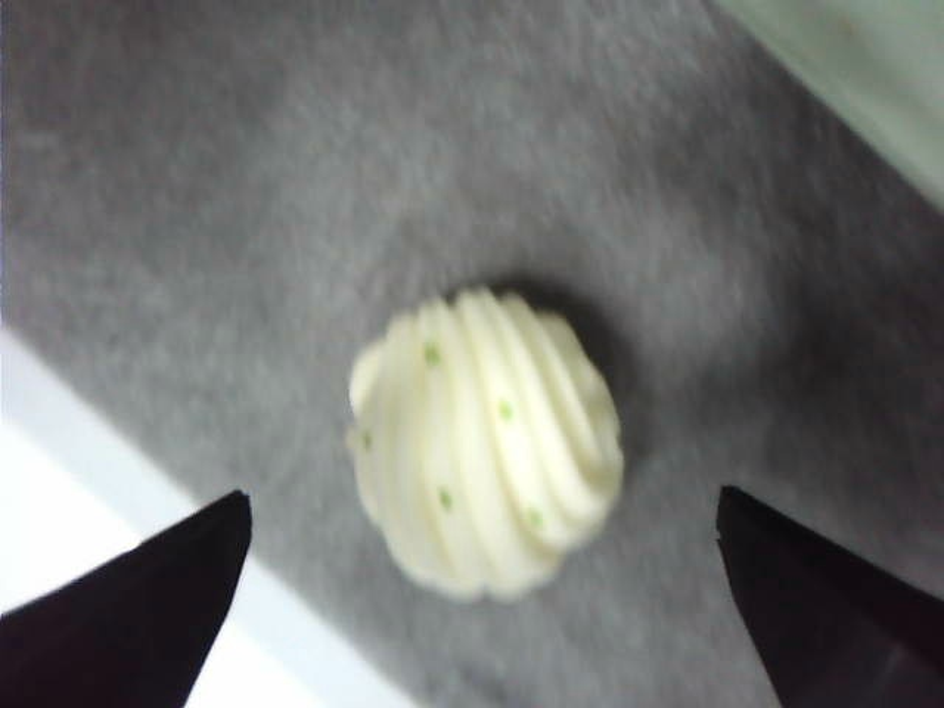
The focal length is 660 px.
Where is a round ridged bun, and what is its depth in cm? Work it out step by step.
Pixel: (487, 444)
Edge pixels: (408, 313), (556, 569)
Apparent size = sqrt((556 - 408)^2 + (569 - 313)^2) = 296 px
Physical size ≈ 5.7 cm
Depth = focal length * physical size / apparent size = 660 * 5.7 / 296 = 12.7 cm
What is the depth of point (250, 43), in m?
0.14
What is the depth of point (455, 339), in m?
0.12
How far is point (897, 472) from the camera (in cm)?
13.2
